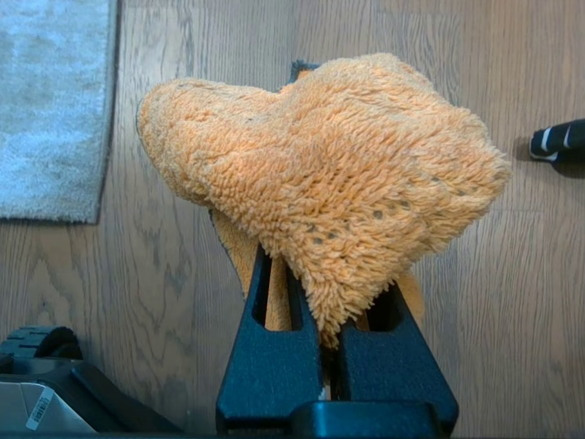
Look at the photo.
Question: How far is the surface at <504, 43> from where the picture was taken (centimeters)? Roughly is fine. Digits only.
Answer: 64

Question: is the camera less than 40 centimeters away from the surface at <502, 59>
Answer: no

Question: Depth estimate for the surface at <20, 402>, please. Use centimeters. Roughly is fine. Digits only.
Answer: 35

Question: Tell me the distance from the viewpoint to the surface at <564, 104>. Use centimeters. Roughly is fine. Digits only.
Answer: 64

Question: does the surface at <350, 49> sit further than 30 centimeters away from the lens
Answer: yes

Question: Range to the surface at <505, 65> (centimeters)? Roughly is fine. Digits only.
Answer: 64

